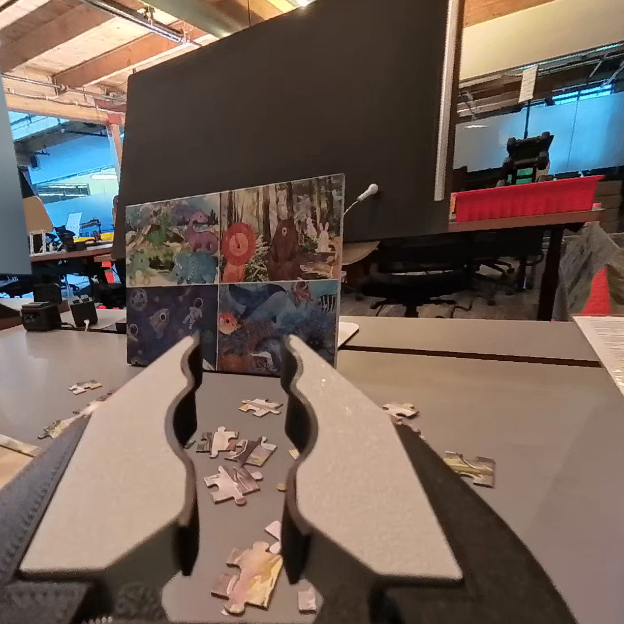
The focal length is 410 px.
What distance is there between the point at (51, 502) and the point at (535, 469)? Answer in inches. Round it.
12 inches
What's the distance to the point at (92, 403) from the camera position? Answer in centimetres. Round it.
It's about 43 centimetres away.
